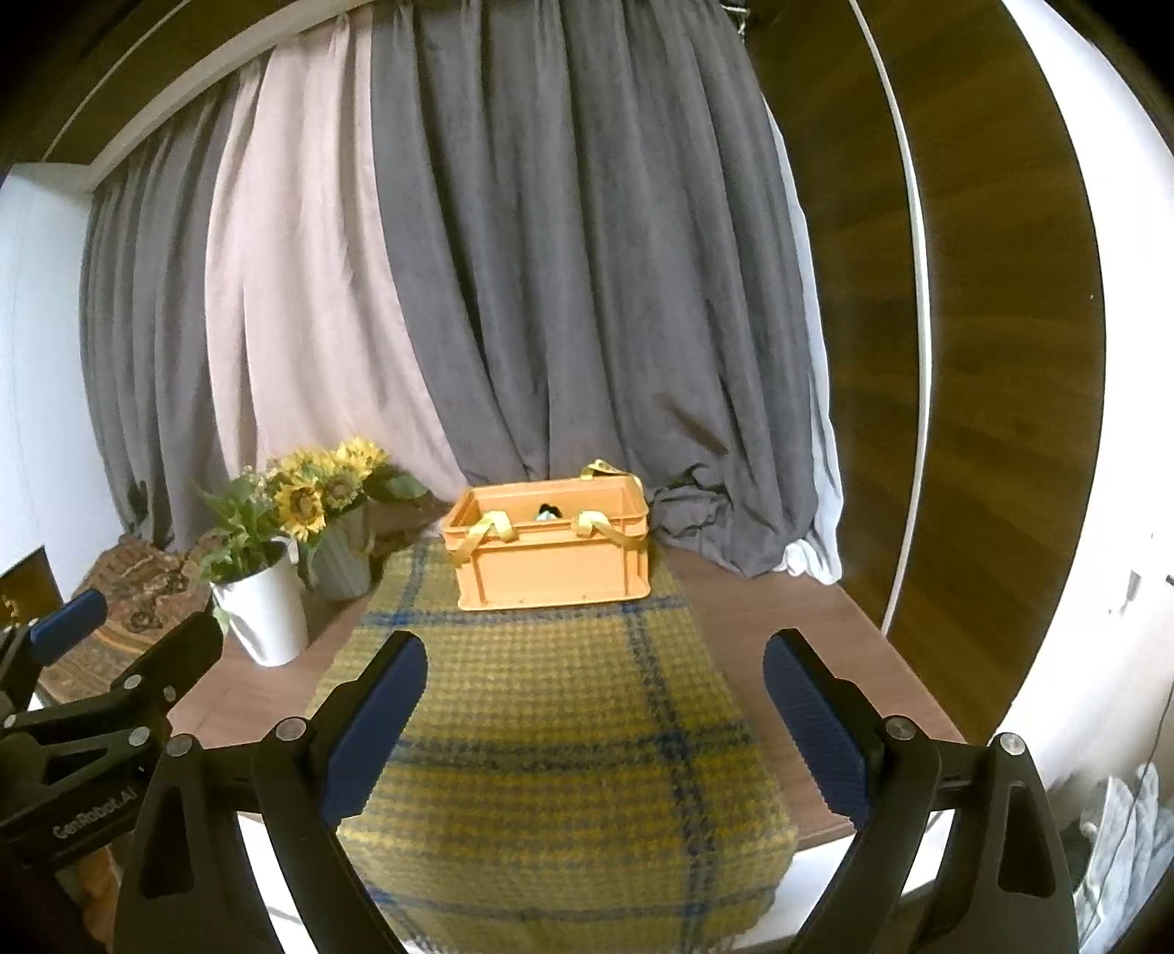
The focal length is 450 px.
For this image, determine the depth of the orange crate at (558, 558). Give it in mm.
639
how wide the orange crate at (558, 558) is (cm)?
28.3
